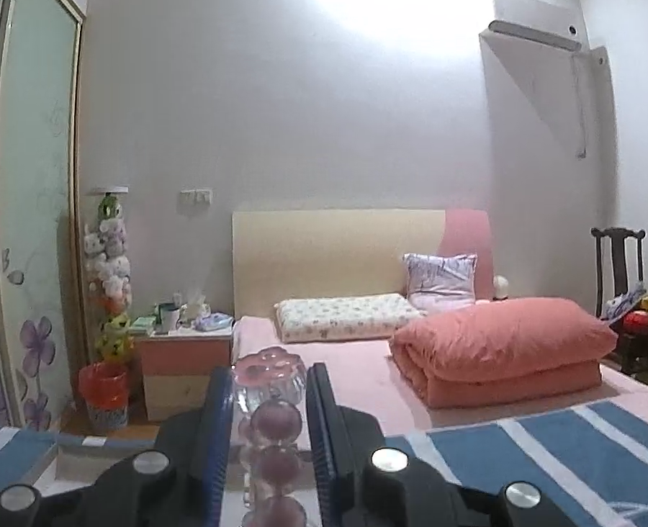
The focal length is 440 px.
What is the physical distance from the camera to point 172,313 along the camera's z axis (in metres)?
2.069

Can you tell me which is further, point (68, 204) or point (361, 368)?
point (68, 204)

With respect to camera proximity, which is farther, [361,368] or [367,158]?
[367,158]

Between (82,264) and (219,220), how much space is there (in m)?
0.792

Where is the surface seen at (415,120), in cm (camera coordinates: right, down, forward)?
(53.5, -81.3, 241.6)

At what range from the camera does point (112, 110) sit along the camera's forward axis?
2.126 meters

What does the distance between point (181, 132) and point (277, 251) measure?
2.706 feet

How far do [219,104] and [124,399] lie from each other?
1.590m

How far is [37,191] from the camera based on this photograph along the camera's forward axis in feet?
5.501

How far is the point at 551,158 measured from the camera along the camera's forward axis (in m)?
2.594

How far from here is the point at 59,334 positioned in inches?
73.71

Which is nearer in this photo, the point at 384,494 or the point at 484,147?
the point at 384,494

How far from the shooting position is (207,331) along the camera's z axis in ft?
6.596

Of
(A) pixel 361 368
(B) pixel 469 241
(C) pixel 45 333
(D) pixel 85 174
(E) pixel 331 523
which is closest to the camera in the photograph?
(E) pixel 331 523

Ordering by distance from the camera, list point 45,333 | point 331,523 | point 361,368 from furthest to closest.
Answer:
point 45,333 > point 361,368 > point 331,523

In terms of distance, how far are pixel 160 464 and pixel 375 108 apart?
249.4 centimetres

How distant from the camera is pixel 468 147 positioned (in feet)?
8.144

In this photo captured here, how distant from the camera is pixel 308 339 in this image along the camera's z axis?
74.23 inches

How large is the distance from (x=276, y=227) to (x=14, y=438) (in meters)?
1.905

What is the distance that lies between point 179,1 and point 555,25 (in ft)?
7.895

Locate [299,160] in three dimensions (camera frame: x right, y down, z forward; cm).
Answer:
(-12.3, -54.8, 232.5)

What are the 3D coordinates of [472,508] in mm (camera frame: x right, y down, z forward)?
(29, 45, 71)

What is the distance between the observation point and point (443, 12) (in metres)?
2.398
